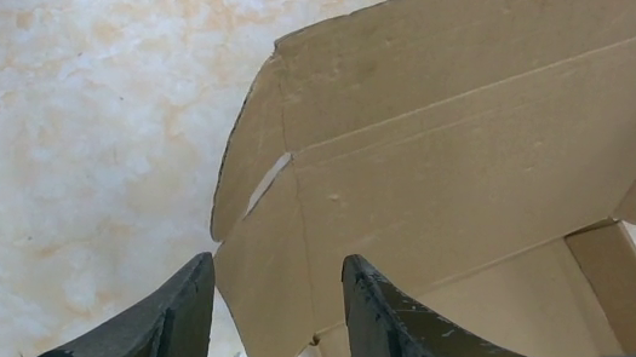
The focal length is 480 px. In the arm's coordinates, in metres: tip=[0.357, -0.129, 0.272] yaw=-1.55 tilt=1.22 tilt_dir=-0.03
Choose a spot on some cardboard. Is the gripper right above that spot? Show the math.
Cardboard: at (462, 132)
Going straight down, the gripper lands at: (246, 335)
Error right in the picture ≈ 0.090 m
Error up in the picture ≈ 0.076 m
Picture right, in the arm's axes = (cos(yaw), sin(yaw)) = (cos(-1.55), sin(-1.55)) = (0.021, -1.000)
Picture up, in the arm's axes = (-sin(yaw), cos(yaw)) = (1.000, 0.021)
Move = error right × picture right + error up × picture up = 0.090 × (0.021, -1.000) + 0.076 × (1.000, 0.021) = (0.078, -0.088) m
Target = tip + move = (0.357, -0.129) + (0.078, -0.088) = (0.435, -0.217) m
Length of the move = √(0.078² + (-0.088)²) = 0.118 m
Lined up (within 0.02 m)? 0.118 ≥ 0.02, so no
